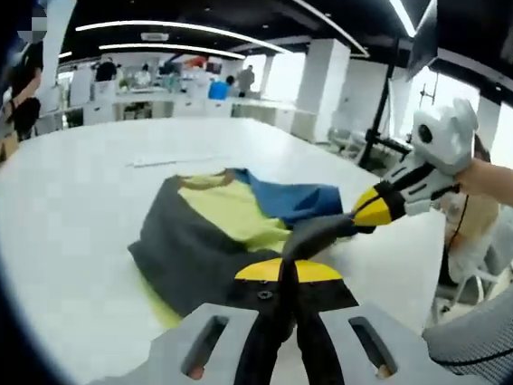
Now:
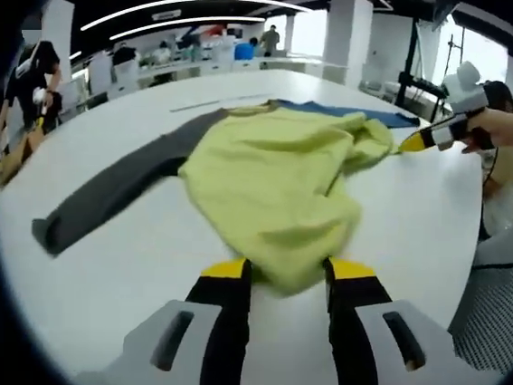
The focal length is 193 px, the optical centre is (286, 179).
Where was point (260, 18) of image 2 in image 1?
[240, 55]
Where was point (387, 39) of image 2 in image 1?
[360, 86]
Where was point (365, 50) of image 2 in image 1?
[338, 97]
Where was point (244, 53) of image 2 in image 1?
[218, 93]
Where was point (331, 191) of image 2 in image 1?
hidden
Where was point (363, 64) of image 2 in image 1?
[333, 112]
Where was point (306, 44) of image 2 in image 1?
[280, 88]
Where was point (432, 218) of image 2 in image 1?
hidden
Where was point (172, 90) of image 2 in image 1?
[138, 132]
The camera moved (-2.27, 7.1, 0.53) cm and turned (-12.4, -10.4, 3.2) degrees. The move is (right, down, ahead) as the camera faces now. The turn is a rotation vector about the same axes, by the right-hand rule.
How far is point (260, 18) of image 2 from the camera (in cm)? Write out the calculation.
In image 1: (240, 55)
Lens distortion: too large to triangulate
Depth by eye: about 469.8 cm
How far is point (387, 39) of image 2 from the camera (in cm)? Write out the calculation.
In image 1: (360, 86)
Lens distortion: too large to triangulate
Depth by eye: about 331.4 cm
